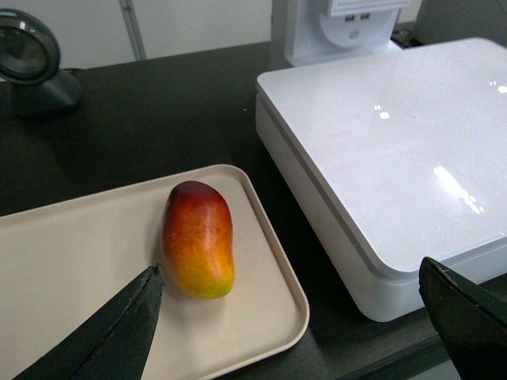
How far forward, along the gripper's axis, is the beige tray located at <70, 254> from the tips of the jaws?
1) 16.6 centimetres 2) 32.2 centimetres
1)
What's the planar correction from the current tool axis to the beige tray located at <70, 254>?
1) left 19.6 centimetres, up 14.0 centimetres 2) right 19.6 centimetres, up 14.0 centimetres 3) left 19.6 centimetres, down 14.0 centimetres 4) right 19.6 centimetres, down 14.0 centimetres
3)
